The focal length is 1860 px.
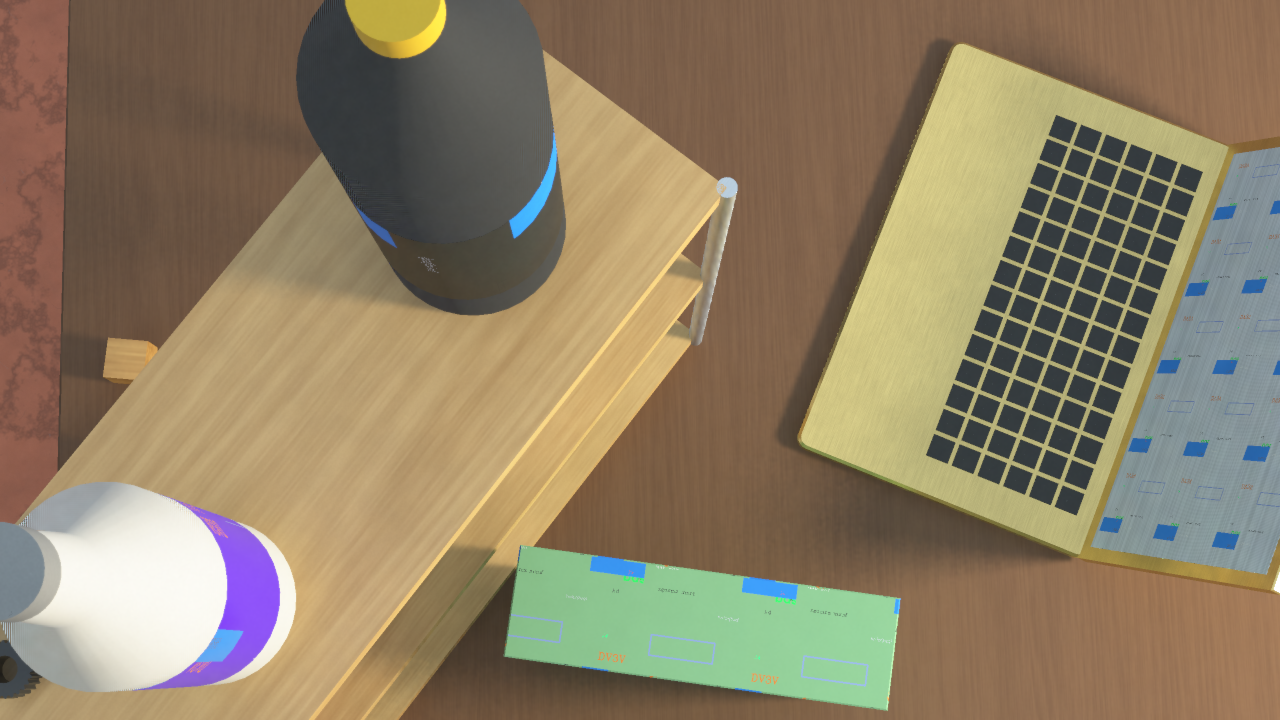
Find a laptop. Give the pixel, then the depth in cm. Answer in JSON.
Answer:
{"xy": [1072, 330], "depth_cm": 130.3}

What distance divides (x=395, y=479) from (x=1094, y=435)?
60.3 centimetres

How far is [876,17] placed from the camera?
1.352 metres

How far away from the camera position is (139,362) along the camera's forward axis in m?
1.281

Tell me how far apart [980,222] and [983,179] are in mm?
31

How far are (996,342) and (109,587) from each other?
805mm

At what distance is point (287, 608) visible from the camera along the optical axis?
2.753 feet

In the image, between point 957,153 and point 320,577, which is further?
point 957,153

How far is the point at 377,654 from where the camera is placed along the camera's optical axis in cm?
105.8

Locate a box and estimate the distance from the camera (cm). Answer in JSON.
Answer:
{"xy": [702, 627], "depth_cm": 100.1}

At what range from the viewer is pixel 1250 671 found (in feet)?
4.199

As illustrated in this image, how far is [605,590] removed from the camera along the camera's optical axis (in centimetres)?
100.4

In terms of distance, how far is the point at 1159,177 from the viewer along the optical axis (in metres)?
1.321

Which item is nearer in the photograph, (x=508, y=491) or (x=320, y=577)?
(x=320, y=577)

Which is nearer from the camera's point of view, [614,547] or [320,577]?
[320,577]

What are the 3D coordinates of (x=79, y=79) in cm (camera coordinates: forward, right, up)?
(134.1, -40.3, 20.2)

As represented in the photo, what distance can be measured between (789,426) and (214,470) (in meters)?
0.530

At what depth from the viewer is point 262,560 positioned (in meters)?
0.797

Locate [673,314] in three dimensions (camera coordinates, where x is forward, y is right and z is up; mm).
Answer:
(1090, 20, 27)
